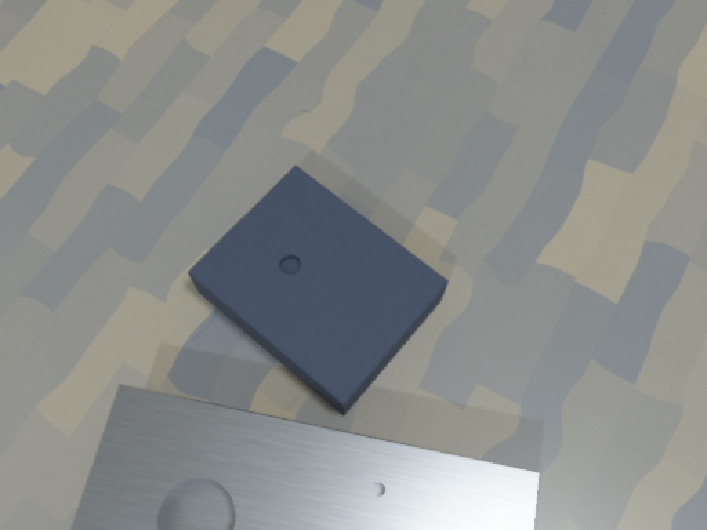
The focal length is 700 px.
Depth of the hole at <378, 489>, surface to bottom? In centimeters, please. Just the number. 0.4
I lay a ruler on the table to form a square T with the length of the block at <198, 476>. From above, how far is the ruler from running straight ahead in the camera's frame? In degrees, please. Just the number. 12
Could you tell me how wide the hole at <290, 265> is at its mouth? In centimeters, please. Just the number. 0.8
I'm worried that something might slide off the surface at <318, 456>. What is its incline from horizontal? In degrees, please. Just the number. 0
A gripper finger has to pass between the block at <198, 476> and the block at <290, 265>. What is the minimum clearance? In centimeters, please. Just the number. 0.9
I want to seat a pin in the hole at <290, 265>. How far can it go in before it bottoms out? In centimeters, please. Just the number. 0.4
